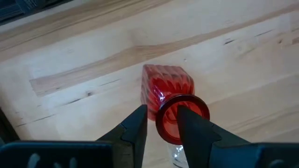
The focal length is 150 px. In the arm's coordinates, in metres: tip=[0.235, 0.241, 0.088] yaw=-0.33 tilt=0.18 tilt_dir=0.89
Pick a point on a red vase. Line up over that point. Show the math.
Red vase: at (167, 86)
Spot straight below the gripper: (164, 111)
Offset right in the picture ≈ 0.005 m
Offset up in the picture ≈ 0.016 m
Picture right, in the arm's axes = (cos(yaw), sin(yaw)) = (cos(-0.33), sin(-0.33)) = (0.946, -0.324)
Picture up, in the arm's axes = (-sin(yaw), cos(yaw)) = (0.324, 0.946)
Move = offset right * picture right + offset up * picture up = 0.005 * (0.946, -0.324) + 0.016 * (0.324, 0.946) = (0.010, 0.014) m
New position = tip + move = (0.235, 0.241) + (0.010, 0.014) = (0.245, 0.255) m
Distance to move = sqrt(0.010^2 + 0.014^2) = 0.017 m
Lined up before moving (within 0.02 m)? 0.017 < 0.02, so yes
